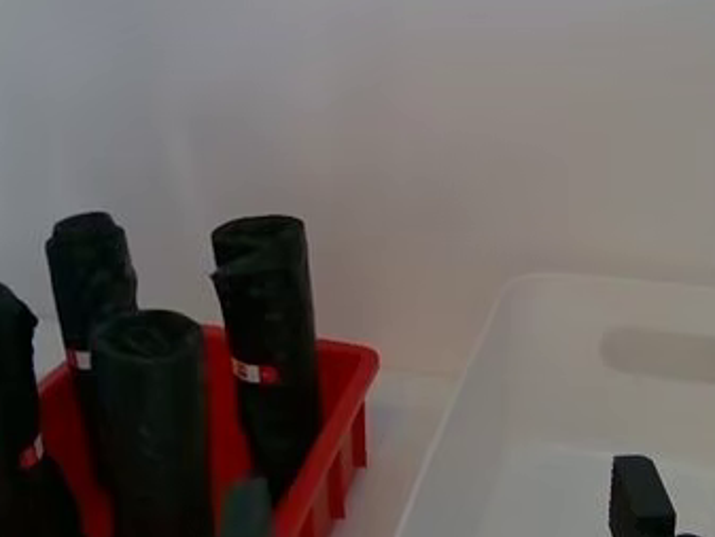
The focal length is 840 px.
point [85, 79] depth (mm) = 596
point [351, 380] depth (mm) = 470
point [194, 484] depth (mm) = 341
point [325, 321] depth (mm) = 619
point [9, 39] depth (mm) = 601
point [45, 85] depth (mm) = 608
